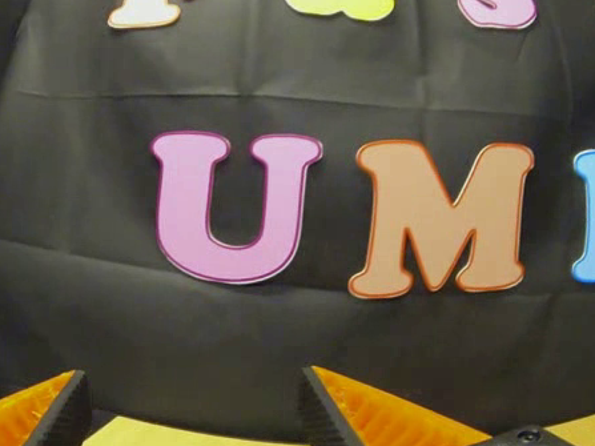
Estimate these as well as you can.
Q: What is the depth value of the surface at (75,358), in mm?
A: 649mm
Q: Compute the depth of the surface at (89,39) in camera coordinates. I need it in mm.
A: 744mm
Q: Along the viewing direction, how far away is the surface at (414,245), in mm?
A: 683mm
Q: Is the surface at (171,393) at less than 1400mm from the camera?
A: yes
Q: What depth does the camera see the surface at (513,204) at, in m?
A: 0.676m
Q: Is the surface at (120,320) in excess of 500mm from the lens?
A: yes
